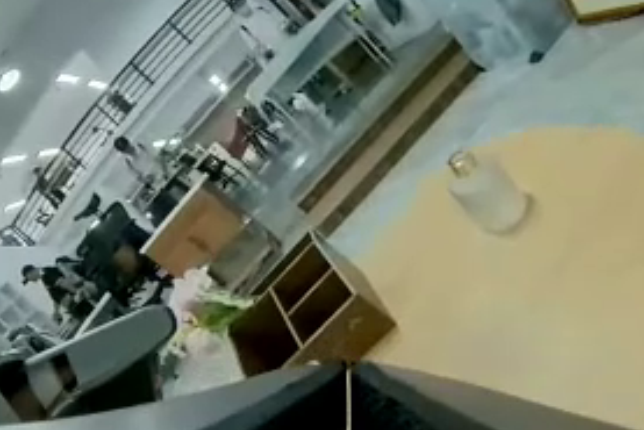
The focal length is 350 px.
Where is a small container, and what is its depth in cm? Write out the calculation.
Location: (494, 203)
Edges: (453, 155), (516, 227)
Size in pixels = √((516 - 453)² + (227 - 155)²) = 96 px
Physical size ≈ 11.1 cm
Depth = focal length · physical size / size in pixels = 350 · 11.1 / 96 = 40.5 cm
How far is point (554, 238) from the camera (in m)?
0.330
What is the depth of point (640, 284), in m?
0.229
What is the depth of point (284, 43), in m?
3.359
